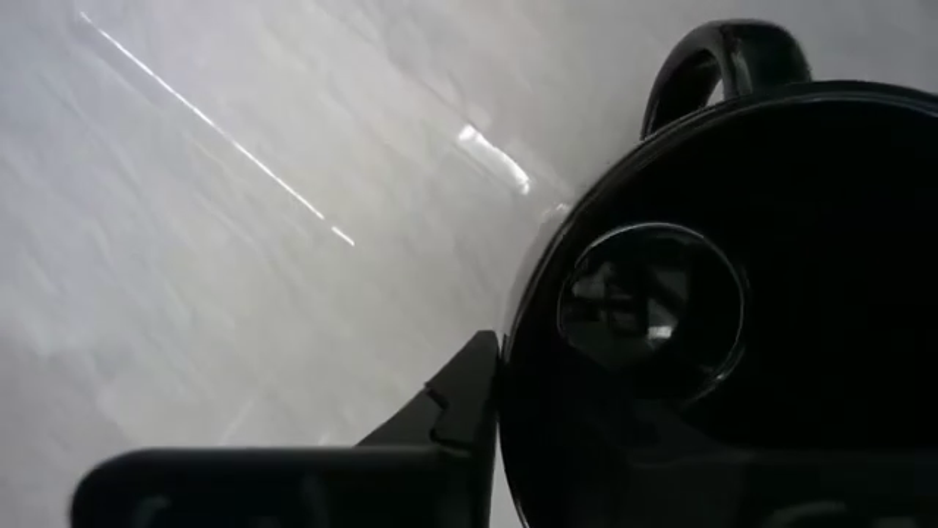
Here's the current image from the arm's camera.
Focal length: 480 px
1. Would moving the gripper 6 cm in its pointing direction leave it still before the black handled mug near [733, 323]? Write 1 for yes and 0 for no.
0
2. So is the black handled mug near [733, 323] left of the fingers, or right of them?
right
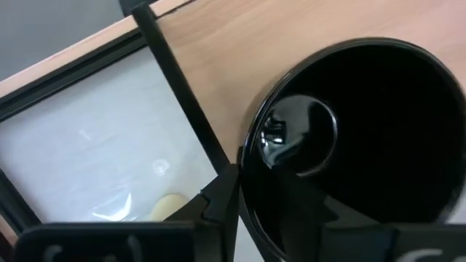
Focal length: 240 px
3. Would moving the gripper 4 cm in its pointing direction leave it still before the shelf board near [240, 59]? Write 1 for yes and 0 for no.
1
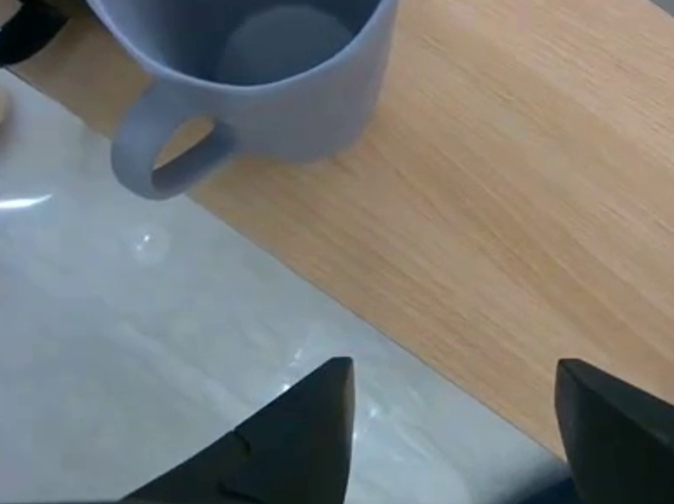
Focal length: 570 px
4. Would moving the gripper 9 cm in its pointing direction leave it still before the lavender-grey mug near [248, 45]? Write 1 for yes and 0 for no.
1
